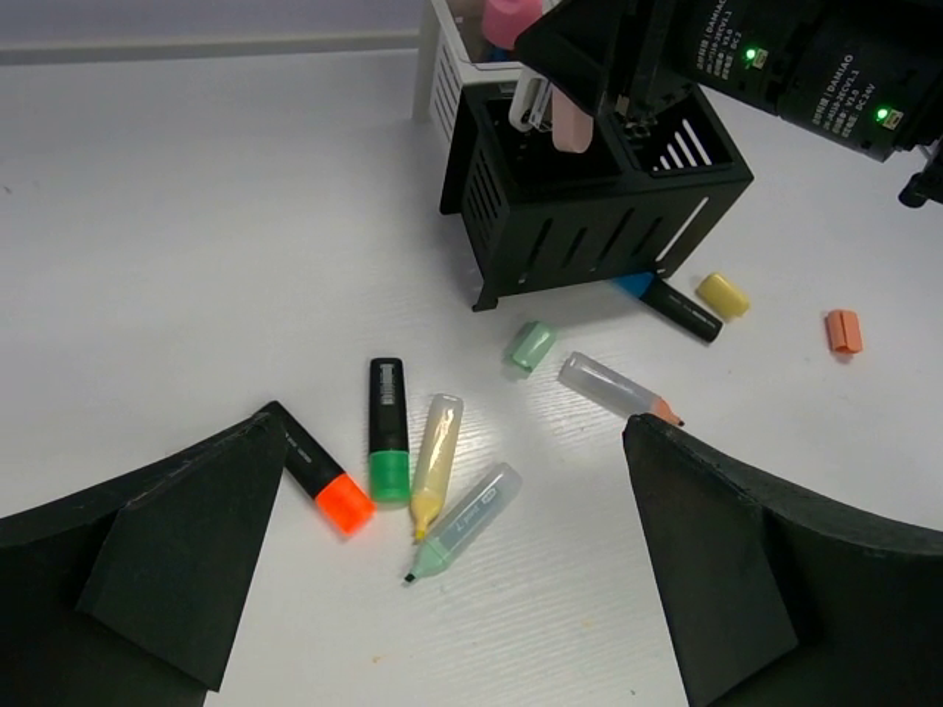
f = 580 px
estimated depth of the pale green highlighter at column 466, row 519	38 cm
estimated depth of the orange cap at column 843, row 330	51 cm
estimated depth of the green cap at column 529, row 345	44 cm
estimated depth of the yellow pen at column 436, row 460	39 cm
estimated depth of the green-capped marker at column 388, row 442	39 cm
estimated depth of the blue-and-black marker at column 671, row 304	48 cm
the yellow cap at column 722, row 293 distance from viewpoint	50 cm
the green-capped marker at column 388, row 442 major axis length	10 cm
